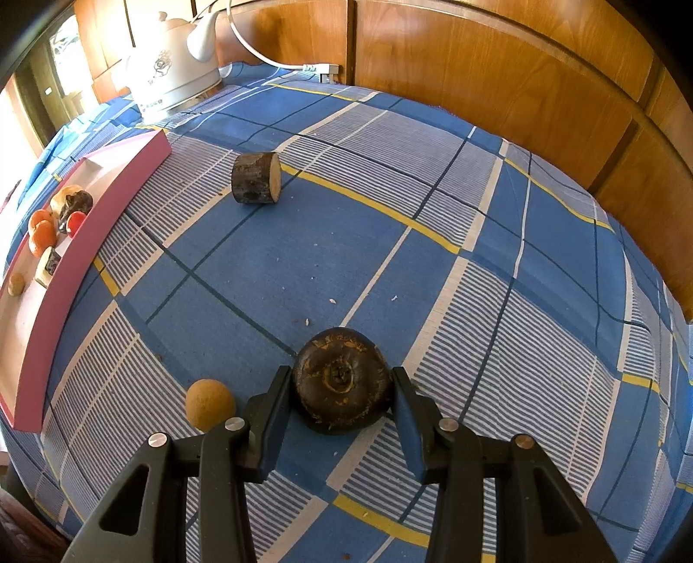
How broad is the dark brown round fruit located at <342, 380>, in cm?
Looks like 3.9 cm.
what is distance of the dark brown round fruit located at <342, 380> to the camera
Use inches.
About 4.0 in.
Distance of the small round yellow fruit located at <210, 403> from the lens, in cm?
That's 9.7 cm.
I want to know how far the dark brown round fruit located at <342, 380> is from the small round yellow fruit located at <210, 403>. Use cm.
It's about 5.7 cm.
